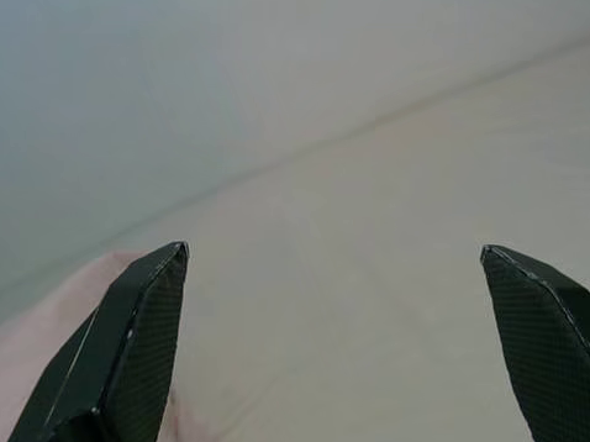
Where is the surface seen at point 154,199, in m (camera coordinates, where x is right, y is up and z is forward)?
(-0.242, 0.038, 0.870)

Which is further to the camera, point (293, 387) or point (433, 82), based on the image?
point (433, 82)

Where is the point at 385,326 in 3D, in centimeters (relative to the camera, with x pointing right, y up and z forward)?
(7.8, -9.1, 44.0)

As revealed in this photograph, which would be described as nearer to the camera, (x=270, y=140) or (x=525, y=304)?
(x=525, y=304)

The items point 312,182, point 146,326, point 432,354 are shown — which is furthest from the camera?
point 312,182

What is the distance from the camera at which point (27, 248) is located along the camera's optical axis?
0.86m

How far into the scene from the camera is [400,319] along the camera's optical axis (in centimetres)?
44.2

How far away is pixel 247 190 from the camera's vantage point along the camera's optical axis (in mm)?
842

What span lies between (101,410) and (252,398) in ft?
1.21

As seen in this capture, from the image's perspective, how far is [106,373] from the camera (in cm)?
7.3

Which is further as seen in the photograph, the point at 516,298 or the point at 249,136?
the point at 249,136

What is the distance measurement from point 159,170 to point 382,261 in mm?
469

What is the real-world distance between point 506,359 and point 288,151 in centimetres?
79.0

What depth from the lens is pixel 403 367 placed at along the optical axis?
39.2 centimetres

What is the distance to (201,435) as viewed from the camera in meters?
0.40

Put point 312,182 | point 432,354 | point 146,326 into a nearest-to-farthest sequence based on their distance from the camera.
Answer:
point 146,326 → point 432,354 → point 312,182

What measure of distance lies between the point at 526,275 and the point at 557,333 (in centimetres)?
1.4

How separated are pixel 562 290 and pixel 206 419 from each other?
0.38m

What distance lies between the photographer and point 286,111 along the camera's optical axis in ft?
2.79

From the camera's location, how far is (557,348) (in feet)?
0.27

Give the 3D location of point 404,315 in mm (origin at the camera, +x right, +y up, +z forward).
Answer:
(95, -82, 445)

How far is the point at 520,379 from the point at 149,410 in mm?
69

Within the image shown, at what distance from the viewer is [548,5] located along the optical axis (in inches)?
33.98
